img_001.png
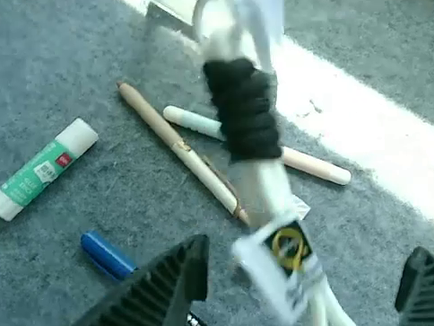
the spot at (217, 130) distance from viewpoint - 11 in
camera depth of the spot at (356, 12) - 14 in
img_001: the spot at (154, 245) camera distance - 11 in
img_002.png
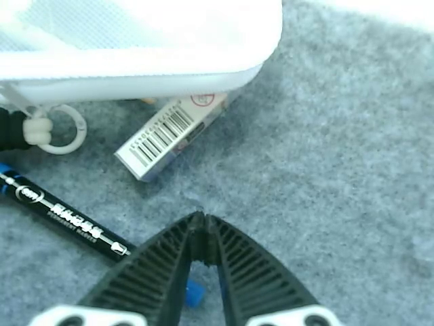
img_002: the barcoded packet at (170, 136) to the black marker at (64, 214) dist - 2 in
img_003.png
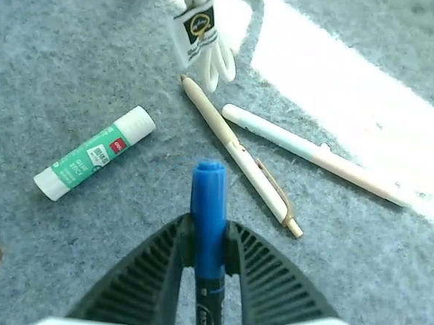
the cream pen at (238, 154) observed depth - 9 in
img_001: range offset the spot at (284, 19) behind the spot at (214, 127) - 2 in
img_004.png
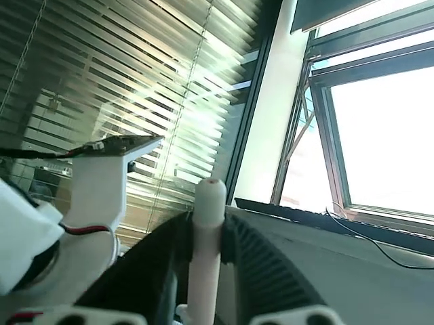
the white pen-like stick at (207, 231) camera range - 5 in
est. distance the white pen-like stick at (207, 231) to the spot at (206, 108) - 27 in
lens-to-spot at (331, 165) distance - 40 in
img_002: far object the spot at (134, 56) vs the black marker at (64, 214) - The black marker at (64, 214)
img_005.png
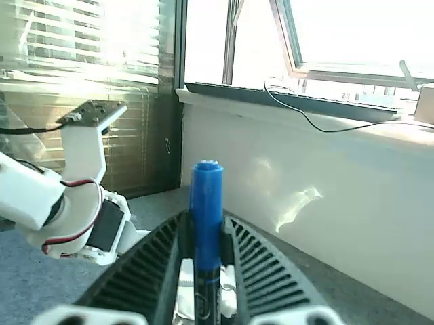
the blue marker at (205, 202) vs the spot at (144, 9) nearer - The blue marker at (205, 202)
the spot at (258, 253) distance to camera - 4 in
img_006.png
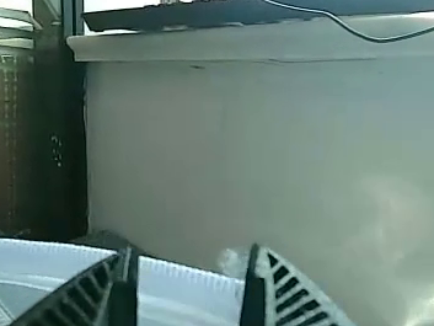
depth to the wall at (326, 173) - 20 in
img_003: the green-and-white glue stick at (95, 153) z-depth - 8 in
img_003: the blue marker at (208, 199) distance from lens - 5 in
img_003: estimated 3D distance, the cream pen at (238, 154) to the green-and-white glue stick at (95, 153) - 4 in
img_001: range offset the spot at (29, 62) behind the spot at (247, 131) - 6 in
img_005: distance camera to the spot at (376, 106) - 18 in
